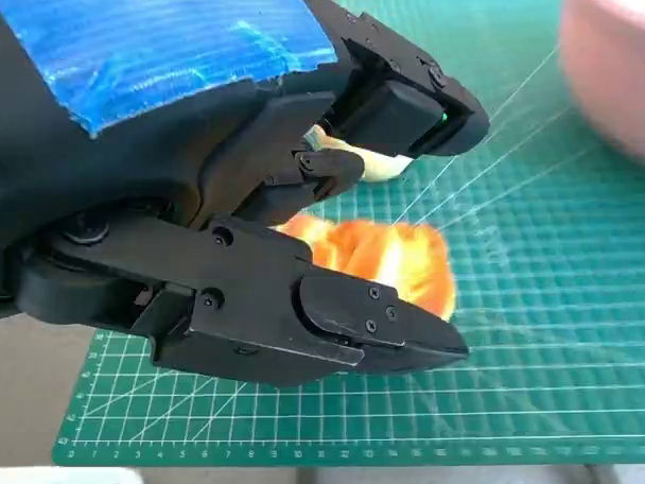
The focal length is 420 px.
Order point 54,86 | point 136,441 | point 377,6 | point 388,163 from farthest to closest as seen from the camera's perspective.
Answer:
point 377,6 → point 388,163 → point 136,441 → point 54,86

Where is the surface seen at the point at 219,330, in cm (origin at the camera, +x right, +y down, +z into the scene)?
(-1.7, 1.5, 7.0)

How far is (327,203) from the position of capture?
0.250 m

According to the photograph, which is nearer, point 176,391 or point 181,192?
point 181,192

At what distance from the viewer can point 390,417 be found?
6.83 inches

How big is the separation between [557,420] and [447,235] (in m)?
0.103

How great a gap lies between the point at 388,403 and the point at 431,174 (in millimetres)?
144

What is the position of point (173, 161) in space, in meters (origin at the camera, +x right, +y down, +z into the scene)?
(-0.023, -0.012, 0.064)

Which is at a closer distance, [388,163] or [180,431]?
[180,431]

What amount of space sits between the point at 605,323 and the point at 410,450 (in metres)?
0.111

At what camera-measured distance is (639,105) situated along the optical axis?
0.200m

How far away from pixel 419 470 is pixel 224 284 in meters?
0.134

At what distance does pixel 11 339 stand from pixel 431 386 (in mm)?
210

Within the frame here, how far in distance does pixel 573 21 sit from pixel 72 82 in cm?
24.9

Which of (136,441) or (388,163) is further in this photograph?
(388,163)

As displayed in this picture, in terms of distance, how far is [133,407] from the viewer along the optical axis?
0.600 feet

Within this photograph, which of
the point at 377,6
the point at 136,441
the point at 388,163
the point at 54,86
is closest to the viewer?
the point at 54,86

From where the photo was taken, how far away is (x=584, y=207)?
0.236m

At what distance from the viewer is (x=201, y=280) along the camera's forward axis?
0.234 feet

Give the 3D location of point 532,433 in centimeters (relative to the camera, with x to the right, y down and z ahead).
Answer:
(8.5, 7.8, 16.6)

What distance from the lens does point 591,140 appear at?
27.0 centimetres

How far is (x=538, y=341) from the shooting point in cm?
19.0

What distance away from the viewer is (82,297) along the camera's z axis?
0.064 meters
